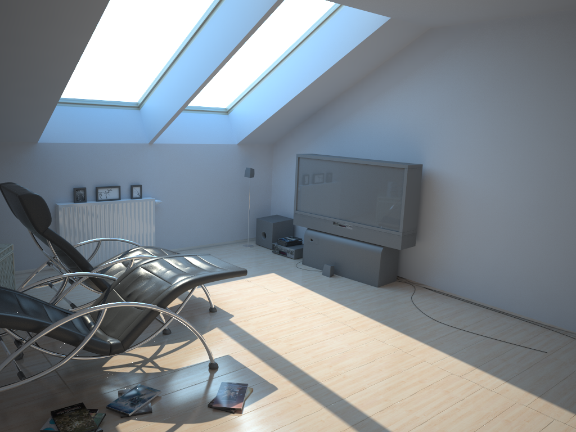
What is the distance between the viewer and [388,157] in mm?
6118

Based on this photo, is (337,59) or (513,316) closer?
(513,316)

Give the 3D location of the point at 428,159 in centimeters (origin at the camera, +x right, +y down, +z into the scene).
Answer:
(160, -64, 569)

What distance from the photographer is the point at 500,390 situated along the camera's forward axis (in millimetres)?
3608

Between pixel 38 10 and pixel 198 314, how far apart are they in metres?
2.86

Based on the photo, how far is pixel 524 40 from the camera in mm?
4762

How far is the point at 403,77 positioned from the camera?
5.85 metres

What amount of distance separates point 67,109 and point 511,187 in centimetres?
509

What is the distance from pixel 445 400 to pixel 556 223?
2.24 meters

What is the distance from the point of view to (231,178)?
24.3ft

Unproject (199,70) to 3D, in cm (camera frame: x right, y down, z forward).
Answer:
(-95, -157, 536)

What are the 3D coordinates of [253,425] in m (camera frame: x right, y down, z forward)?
(-0.21, 1.29, 3.07)

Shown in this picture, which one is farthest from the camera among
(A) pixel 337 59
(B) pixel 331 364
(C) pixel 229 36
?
(A) pixel 337 59

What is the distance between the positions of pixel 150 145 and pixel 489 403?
4942 millimetres

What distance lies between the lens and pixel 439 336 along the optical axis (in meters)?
4.52

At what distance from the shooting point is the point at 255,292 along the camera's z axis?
18.0 feet

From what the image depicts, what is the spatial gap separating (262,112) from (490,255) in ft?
11.4

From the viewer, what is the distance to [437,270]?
18.8 ft

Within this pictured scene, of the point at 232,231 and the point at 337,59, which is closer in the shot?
the point at 337,59

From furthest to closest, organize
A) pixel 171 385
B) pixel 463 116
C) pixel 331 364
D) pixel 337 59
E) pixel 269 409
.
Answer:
pixel 337 59 → pixel 463 116 → pixel 331 364 → pixel 171 385 → pixel 269 409

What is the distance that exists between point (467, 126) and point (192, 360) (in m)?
3.64

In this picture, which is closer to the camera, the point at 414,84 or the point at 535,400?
the point at 535,400

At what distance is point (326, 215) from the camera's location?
6.33m
